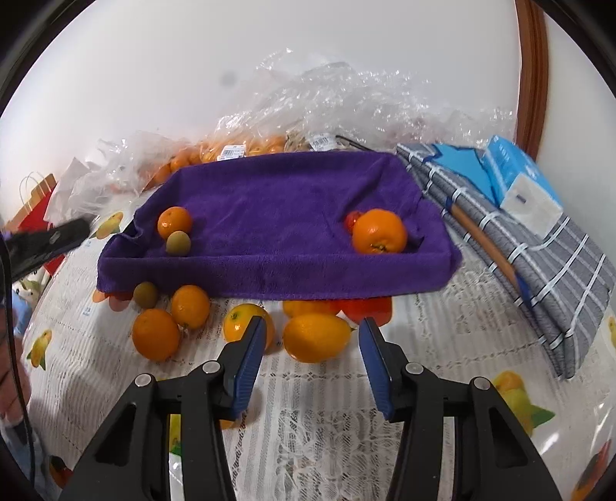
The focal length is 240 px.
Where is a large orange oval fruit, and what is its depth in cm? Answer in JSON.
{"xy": [379, 232], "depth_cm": 16.7}
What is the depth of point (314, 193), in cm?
27.6
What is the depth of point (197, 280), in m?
0.17
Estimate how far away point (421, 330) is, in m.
0.15
